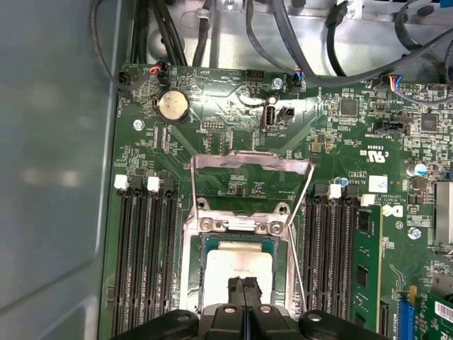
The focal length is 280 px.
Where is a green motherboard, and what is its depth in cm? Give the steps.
Pixel: (376, 152)
Edges: (110, 202), (434, 202)
Span in pixels = 434 - 110 = 324 px
True span ~ 22.4 cm
Depth = focal length * true span / span in pixels = 280 * 22.4 / 324 = 19.4 cm
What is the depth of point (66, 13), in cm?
13.3
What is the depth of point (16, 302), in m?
0.111
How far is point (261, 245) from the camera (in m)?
0.184
